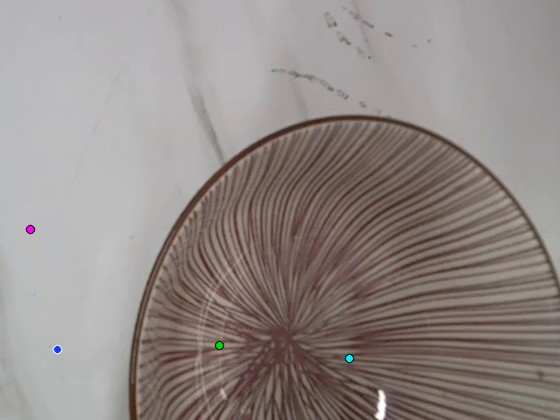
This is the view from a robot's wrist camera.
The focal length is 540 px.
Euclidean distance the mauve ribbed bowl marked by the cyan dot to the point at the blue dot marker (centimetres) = 9
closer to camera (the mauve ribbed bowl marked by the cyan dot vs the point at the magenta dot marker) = point at the magenta dot marker
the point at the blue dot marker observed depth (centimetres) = 16
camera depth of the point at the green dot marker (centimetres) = 17
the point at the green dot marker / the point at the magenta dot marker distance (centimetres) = 7
